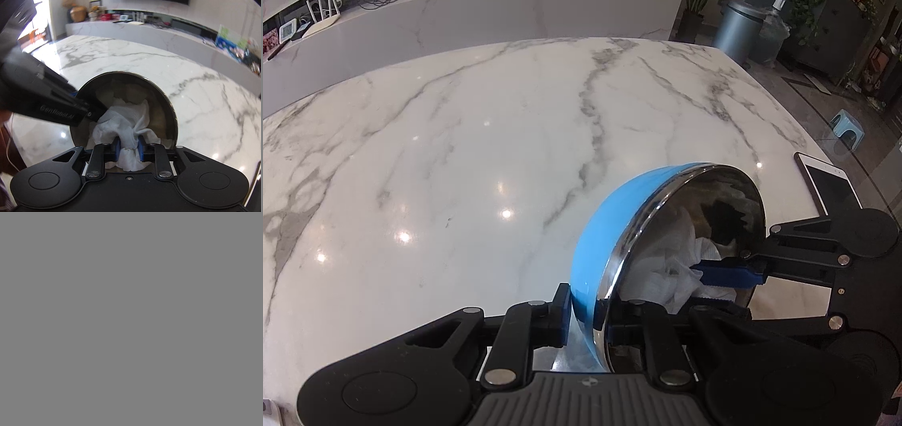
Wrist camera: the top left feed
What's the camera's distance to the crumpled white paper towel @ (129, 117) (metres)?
Roughly 0.132 metres from the viewpoint.
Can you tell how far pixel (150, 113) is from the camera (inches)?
About 5.3 inches from the camera.
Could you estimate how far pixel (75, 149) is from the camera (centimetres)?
Close to 8.1 centimetres.
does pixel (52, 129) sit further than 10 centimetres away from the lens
Yes
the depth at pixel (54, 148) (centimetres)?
Roughly 18.3 centimetres from the viewpoint.
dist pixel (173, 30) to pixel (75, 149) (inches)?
Roughly 64.6 inches in a straight line.
